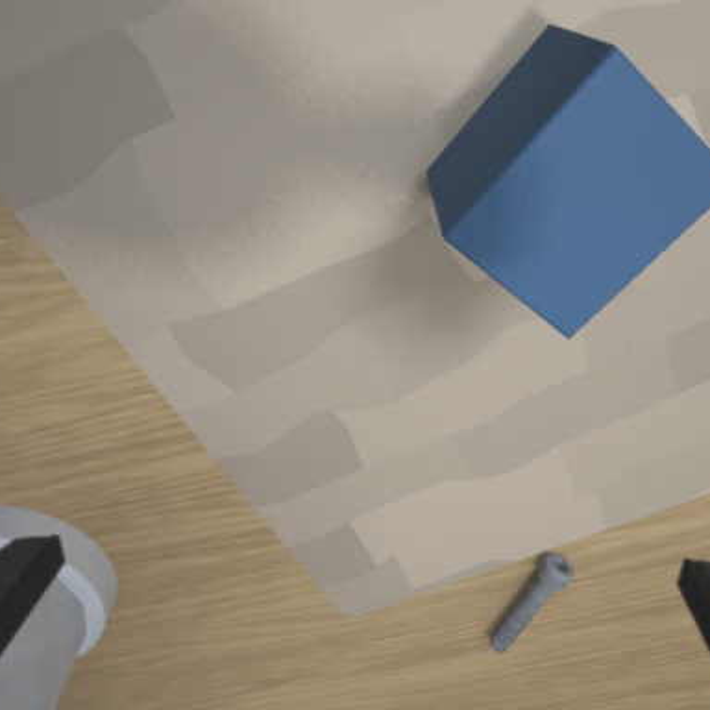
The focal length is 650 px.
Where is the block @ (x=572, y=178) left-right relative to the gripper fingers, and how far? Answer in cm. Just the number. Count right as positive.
+4.2

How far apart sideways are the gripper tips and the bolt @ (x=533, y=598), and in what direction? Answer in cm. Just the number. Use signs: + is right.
+6.2

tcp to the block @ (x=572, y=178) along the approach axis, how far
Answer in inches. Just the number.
3.9

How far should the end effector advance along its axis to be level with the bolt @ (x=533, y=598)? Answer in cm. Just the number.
17.4

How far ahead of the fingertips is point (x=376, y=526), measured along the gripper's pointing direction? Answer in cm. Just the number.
17.7

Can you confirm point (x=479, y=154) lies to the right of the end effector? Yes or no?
yes

